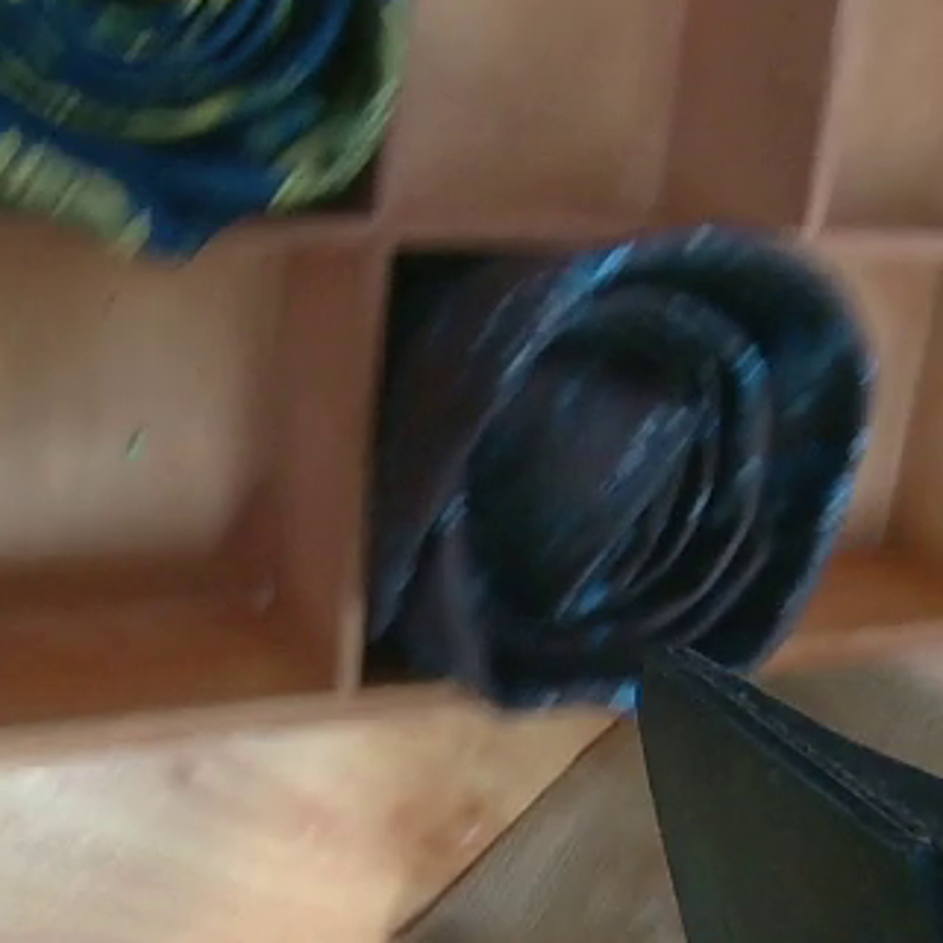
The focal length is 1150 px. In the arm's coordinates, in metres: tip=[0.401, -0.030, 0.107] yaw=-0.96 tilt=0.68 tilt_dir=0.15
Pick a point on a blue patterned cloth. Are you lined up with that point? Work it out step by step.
Blue patterned cloth: pixel (118, 22)
Where the gripper would land, going straight down: (152, 488)
Gap right in the image ~ -0.013 m
Gap up in the image ~ 0.082 m
Image right, in the arm's axes = (cos(yaw), sin(yaw)) = (cos(-0.96), sin(-0.96)) = (0.574, -0.819)
Image up, in the arm's axes = (-sin(yaw), cos(yaw)) = (0.819, 0.574)
Move = gap right * image right + gap up * image up = -0.013 * (0.574, -0.819) + 0.082 * (0.819, 0.574) = (0.060, 0.058) m
Target = tip + move = (0.401, -0.030) + (0.060, 0.058) = (0.461, 0.028) m
Length of the move = sqrt(0.060**2 + 0.058**2) = 0.083 m
Lined up (within 0.02 m)? 0.083 >= 0.02, so no
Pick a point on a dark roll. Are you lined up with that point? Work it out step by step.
Dark roll: pixel (627, 427)
Where the gripper would land, going straight down: (152, 488)
Gap right in the image ~ 0.068 m
Gap up in the image ~ 0.022 m
Image right, in the arm's axes = (cos(yaw), sin(yaw)) = (cos(-0.96), sin(-0.96)) = (0.574, -0.819)
Image up, in the arm's axes = (-sin(yaw), cos(yaw)) = (0.819, 0.574)
Move = gap right * image right + gap up * image up = 0.068 * (0.574, -0.819) + 0.022 * (0.819, 0.574) = (0.057, -0.043) m
Target = tip + move = (0.401, -0.030) + (0.057, -0.043) = (0.458, -0.073) m
Length of the move = sqrt(0.057**2 + (-0.043)**2) = 0.071 m
Lined up (within 0.02 m)? 0.071 >= 0.02, so no
